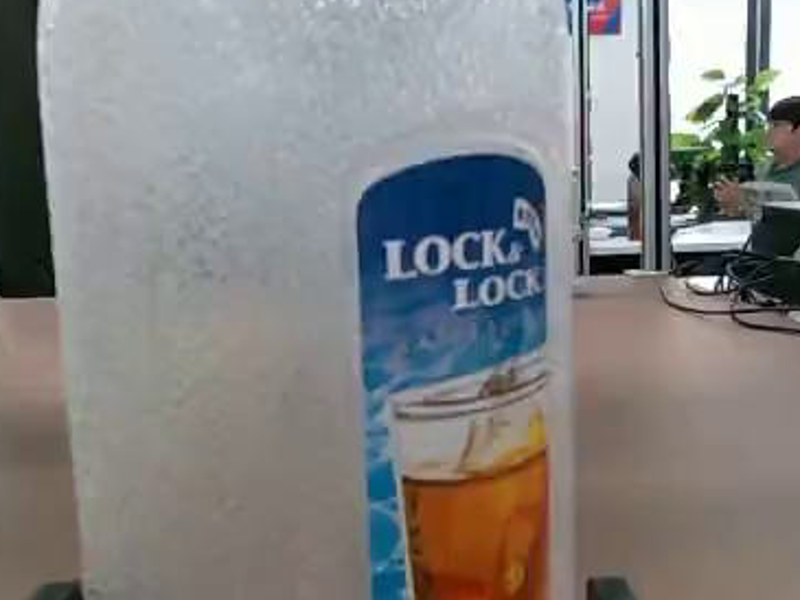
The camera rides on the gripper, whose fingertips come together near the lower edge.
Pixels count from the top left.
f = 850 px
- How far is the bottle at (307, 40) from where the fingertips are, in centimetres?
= 9.9
